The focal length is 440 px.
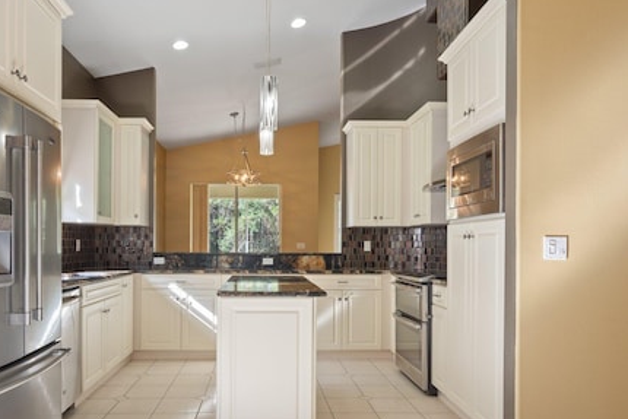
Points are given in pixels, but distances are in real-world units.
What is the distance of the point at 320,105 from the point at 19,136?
630cm

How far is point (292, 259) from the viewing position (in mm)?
4918

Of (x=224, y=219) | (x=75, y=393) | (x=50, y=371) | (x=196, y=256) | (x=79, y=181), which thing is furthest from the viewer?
(x=224, y=219)

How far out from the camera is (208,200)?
343 inches

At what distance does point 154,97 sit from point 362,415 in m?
3.93

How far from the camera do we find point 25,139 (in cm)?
180

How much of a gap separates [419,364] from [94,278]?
2.67 metres

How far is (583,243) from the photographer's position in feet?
7.40

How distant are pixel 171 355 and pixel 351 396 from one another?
191cm

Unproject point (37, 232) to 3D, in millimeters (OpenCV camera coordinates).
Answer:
(-1275, 107, 1907)

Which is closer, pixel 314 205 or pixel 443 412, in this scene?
pixel 443 412

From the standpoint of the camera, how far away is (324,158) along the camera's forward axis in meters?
10.2

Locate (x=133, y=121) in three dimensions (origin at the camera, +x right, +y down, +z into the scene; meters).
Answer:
(-1.85, -0.89, 4.42)

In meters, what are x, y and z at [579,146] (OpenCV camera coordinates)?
(1.26, -0.29, 2.29)

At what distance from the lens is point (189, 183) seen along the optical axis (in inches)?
340

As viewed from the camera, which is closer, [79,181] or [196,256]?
[79,181]

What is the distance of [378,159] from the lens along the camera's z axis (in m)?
4.75

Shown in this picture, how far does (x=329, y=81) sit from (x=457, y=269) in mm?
4341

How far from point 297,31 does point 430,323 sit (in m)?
3.26

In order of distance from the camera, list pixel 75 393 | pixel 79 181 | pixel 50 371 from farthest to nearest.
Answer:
1. pixel 79 181
2. pixel 75 393
3. pixel 50 371

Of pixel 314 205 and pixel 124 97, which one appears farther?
pixel 314 205

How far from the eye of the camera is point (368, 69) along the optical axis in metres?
5.18

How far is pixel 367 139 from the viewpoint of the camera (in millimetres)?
4756
